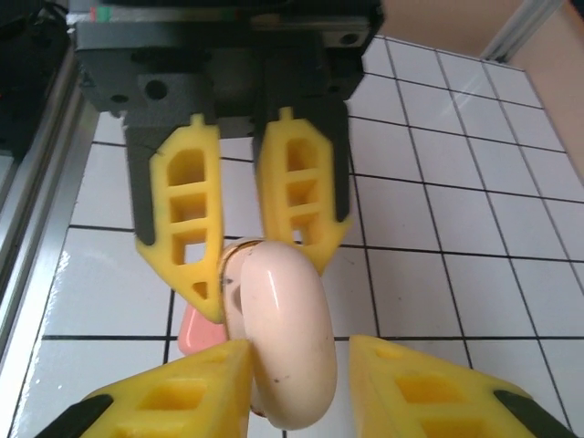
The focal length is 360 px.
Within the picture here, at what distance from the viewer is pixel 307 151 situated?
0.375ft

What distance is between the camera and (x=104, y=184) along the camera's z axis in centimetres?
35.9

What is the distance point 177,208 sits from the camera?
4.30 inches

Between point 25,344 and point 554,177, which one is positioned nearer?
point 25,344

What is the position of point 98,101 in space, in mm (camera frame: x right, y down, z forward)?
(-67, -42, 124)

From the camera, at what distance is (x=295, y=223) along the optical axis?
0.119 metres

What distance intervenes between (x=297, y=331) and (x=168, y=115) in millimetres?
69

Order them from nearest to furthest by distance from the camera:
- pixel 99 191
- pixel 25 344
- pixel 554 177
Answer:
pixel 25 344 < pixel 99 191 < pixel 554 177

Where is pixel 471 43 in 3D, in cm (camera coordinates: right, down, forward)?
(36.3, -36.3, 72.2)

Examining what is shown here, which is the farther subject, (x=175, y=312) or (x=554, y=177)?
(x=554, y=177)

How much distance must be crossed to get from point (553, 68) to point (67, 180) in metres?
0.780

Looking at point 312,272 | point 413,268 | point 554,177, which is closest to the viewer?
point 312,272

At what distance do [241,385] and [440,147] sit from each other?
51.7 centimetres

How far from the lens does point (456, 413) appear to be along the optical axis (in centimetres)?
5.6

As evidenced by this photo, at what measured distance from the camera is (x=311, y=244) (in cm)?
12.3

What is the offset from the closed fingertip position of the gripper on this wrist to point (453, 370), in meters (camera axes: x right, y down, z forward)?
(0.029, -0.006, -0.024)

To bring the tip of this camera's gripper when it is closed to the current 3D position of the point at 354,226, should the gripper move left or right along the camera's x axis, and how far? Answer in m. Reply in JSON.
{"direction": "right", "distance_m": 0.070}

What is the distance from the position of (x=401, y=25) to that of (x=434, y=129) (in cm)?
27.4

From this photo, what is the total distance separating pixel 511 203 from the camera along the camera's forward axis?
19.78 inches

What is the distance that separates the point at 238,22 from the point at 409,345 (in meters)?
0.343

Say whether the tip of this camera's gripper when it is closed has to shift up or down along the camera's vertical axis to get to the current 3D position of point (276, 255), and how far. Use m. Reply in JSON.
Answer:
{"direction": "up", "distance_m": 0.026}

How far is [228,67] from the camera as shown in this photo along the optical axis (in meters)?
0.114

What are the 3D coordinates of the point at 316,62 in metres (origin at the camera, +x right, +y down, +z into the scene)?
(0.008, -0.049, 0.110)

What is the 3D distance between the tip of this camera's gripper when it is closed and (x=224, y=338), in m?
0.228

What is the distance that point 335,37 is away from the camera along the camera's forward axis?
0.119 m

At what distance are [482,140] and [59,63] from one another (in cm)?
57.8
